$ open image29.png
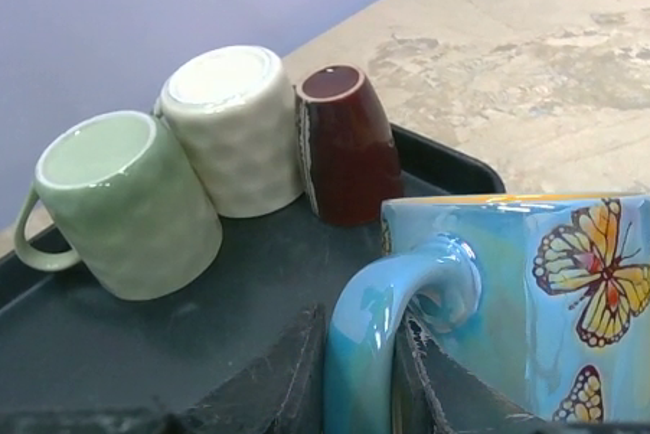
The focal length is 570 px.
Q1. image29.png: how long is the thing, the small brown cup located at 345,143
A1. 99 millimeters.

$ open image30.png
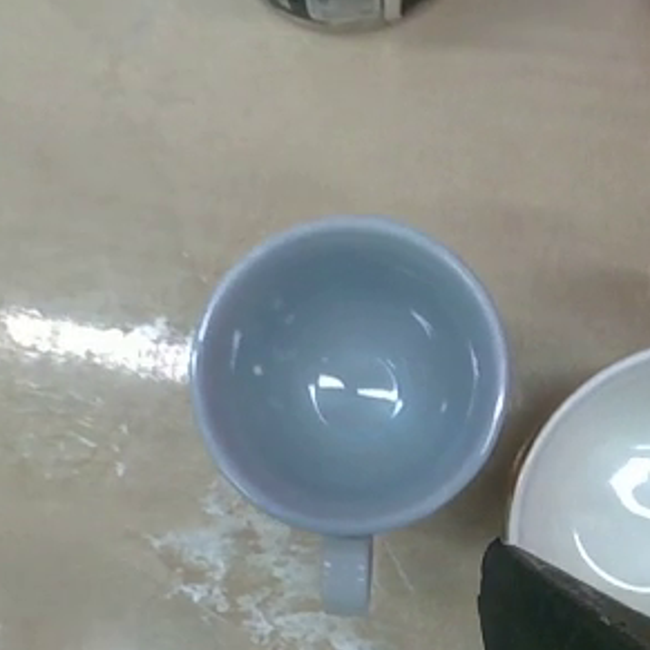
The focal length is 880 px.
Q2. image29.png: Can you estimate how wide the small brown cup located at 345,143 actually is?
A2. 57 millimeters.

